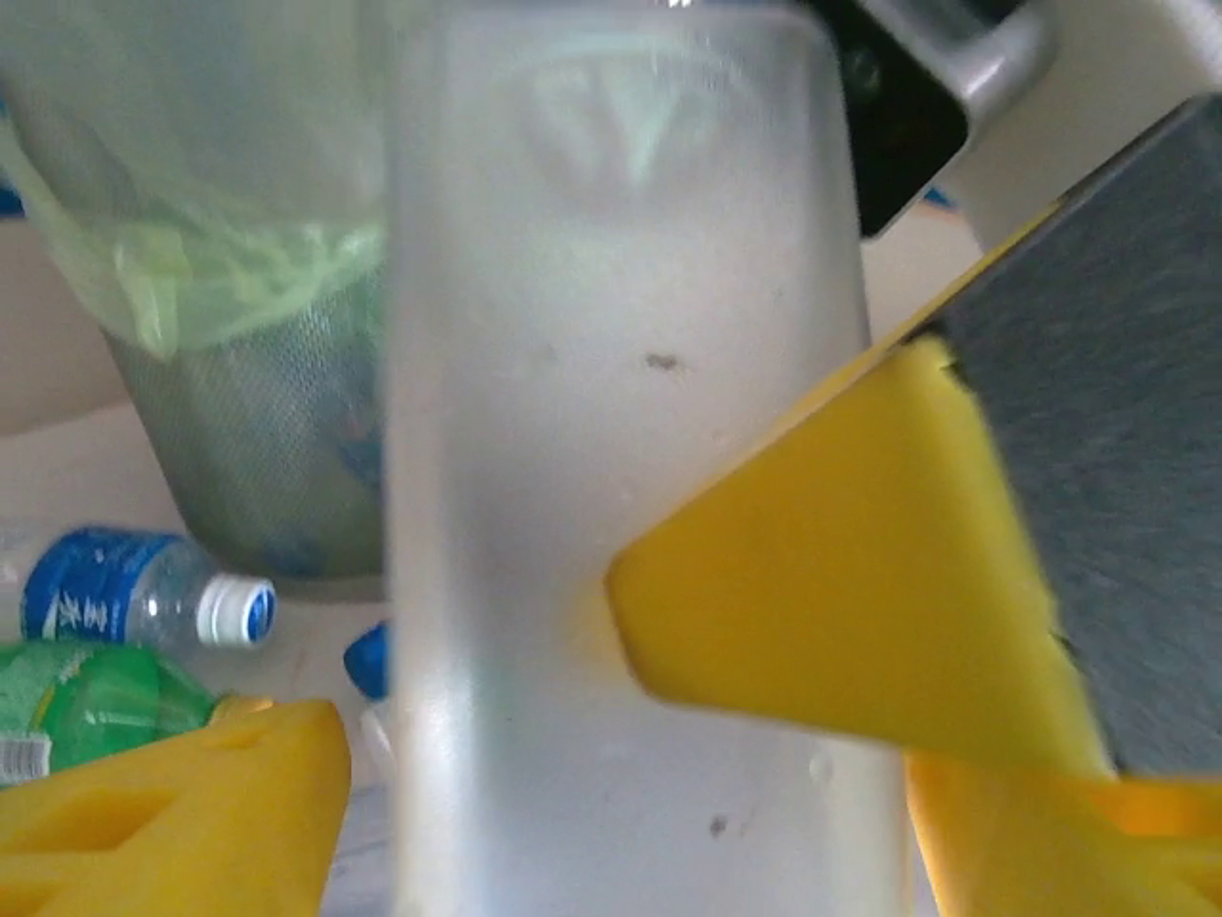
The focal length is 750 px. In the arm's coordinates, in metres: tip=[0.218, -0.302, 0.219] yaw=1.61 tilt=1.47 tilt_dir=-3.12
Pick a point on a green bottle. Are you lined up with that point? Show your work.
Green bottle: at (79, 702)
Where the gripper would land if lowered straight down: (624, 737)
Gap right in the image: about -0.182 m
Gap up in the image: about 0.117 m
Image right, in the arm's axes = (cos(yaw), sin(yaw)) = (cos(1.61), sin(1.61)) = (-0.039, 0.999)
Image up, in the arm's axes = (-sin(yaw), cos(yaw)) = (-0.999, -0.039)
Move = gap right * image right + gap up * image up = -0.182 * (-0.039, 0.999) + 0.117 * (-0.999, -0.039) = (-0.110, -0.186) m
Goal = tip + move = (0.218, -0.302) + (-0.110, -0.186) = (0.108, -0.488) m
Distance to move = sqrt((-0.110)^2 + (-0.186)^2) = 0.216 m
Lined up (within 0.02 m)? 0.216 >= 0.02, so no
